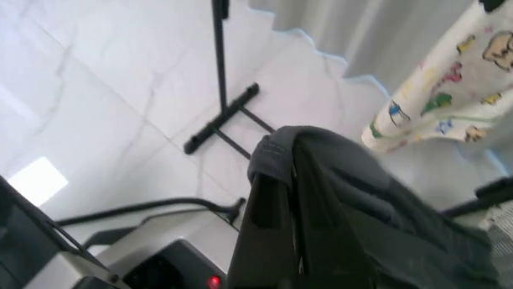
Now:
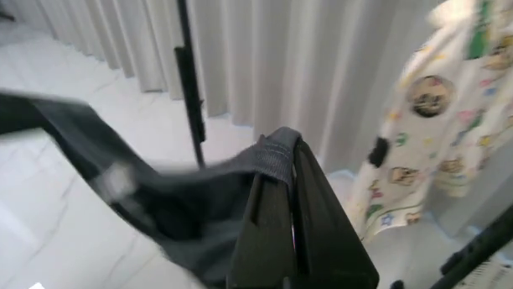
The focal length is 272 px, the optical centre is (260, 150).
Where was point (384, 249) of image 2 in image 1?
[398, 161]
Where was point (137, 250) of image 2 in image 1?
[146, 138]
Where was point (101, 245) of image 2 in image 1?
[108, 130]
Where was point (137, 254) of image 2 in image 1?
[146, 142]
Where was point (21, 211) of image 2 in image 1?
[14, 85]
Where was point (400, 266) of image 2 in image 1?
[410, 179]
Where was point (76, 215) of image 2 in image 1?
[76, 96]
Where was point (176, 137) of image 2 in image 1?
[182, 15]
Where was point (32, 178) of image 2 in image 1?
[18, 49]
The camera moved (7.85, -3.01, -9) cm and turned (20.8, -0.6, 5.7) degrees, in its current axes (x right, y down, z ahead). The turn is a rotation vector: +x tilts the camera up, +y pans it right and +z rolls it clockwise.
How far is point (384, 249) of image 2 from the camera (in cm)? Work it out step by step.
Same point in image 1: (398, 161)
Lens distortion: small
Corrected for the turn = (398, 161) rotated by (-20.8, 0.6, -5.7) degrees = (418, 250)
Parallax in x = 418 - 384 = 34 px
Pixels from centre = 418 - 260 = 158 px
Depth = (focal length * move right - pixels from centre * move ahead) / parallax = (272 * 7.85 - 158 * (-9)) / 34 = (2135.2 - (-1422)) / 34 = 3557.2 / 34 = 104.6 cm
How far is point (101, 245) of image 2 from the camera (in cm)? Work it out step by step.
Same point in image 1: (108, 130)
Lens distortion: small
Corrected for the turn = (108, 130) rotated by (-20.8, 0.6, -5.7) degrees = (108, 247)
Parallax in x = 108 - 101 = 7 px, too small to triangulate
Depth ~ 104.1 cm
